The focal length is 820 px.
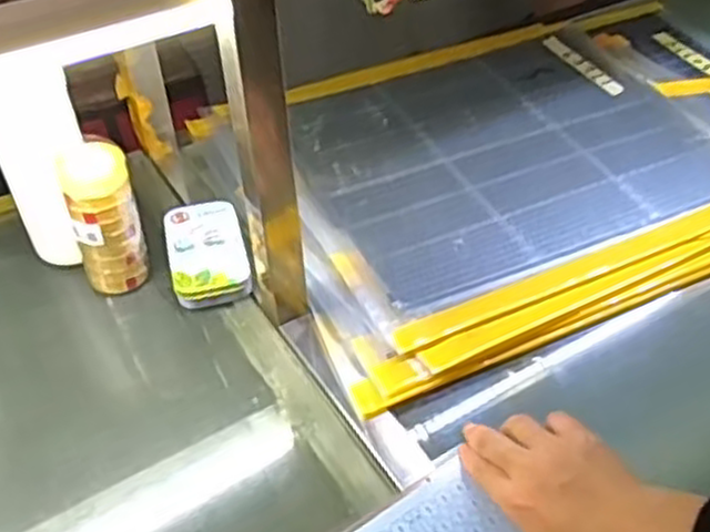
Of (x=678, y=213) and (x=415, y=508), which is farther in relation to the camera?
(x=678, y=213)

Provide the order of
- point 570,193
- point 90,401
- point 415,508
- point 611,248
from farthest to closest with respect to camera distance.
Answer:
point 570,193
point 611,248
point 90,401
point 415,508

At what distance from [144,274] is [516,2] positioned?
4.402ft

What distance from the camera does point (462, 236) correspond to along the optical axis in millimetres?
724

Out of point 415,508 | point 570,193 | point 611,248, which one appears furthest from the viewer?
point 570,193

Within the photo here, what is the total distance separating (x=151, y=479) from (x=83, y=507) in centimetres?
4.6

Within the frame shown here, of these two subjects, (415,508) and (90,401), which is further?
(90,401)

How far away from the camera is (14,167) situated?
0.669 m

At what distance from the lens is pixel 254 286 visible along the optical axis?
27.15 inches

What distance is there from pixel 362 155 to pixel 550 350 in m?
0.335

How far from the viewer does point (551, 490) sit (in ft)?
1.535

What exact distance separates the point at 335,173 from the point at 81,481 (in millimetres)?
368

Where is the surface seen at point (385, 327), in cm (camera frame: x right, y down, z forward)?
(2.4, 4.9, 65.1)

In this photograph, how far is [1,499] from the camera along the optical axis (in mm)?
566

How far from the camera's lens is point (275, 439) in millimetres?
588

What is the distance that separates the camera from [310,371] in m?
0.630

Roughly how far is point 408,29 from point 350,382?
1421mm

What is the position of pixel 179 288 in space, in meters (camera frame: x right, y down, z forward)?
(-0.140, 0.019, 0.670)

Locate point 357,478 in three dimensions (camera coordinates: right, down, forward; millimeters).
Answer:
(2, 146, 563)

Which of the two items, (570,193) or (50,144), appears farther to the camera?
(570,193)

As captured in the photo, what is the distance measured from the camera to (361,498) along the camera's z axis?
55.3 cm

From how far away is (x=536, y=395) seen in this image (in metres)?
0.960

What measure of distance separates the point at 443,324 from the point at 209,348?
0.606 ft
